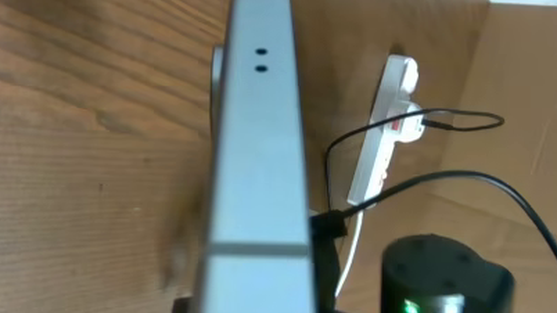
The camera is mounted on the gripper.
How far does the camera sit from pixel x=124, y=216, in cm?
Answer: Pixel x=124, y=216 sits about 30.5cm away.
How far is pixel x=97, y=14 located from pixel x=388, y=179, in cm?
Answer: About 58.6cm.
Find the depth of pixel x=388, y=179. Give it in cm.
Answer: It's roughly 74.8cm from the lens.
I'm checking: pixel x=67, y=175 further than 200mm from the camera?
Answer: yes
